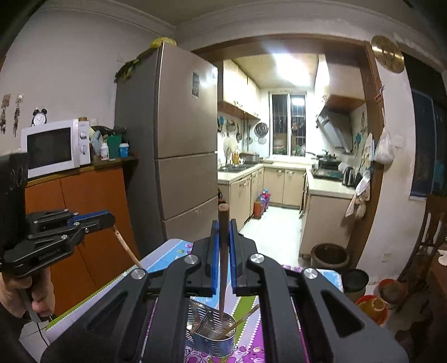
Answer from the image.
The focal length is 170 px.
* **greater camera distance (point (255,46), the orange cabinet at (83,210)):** point (255,46)
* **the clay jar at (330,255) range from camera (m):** 1.300
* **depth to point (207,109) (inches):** 44.2
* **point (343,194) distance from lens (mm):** 1267
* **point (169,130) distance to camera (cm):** 86.7
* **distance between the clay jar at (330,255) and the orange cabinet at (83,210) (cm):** 193.3
